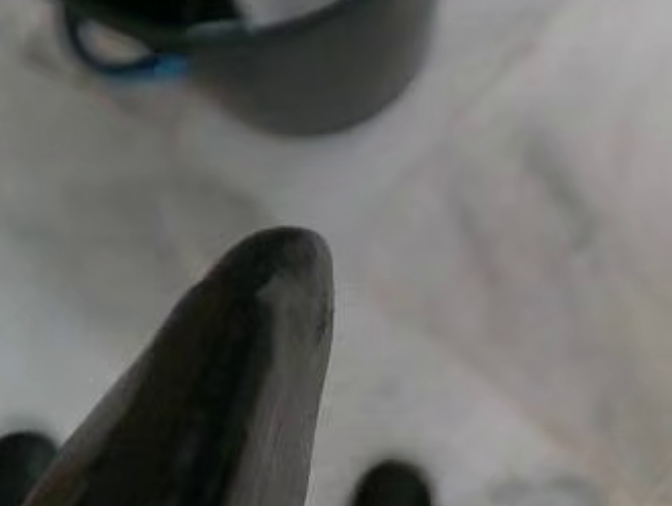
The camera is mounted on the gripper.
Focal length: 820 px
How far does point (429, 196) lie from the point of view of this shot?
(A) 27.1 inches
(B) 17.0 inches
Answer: A
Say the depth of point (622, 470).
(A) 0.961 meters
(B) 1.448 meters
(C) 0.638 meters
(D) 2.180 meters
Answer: C
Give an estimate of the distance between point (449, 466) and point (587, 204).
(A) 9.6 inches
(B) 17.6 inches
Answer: A
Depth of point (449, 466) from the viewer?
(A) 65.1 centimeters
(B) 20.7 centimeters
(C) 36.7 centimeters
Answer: A
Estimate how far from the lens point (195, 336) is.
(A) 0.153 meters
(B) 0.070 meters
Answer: B
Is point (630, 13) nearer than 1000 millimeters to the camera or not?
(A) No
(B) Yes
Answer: B
